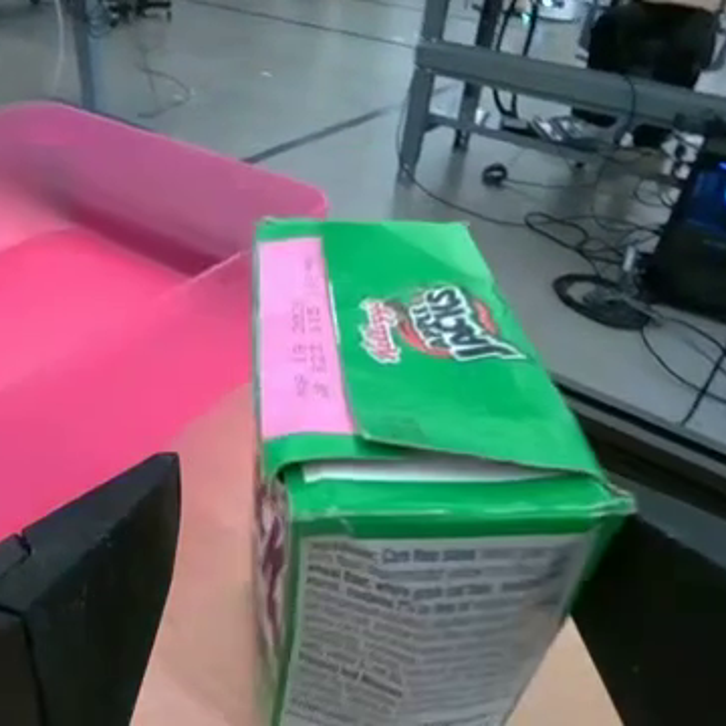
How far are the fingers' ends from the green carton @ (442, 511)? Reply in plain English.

Straight-line range from the fingertips to the green carton @ (442, 511): 3 centimetres.

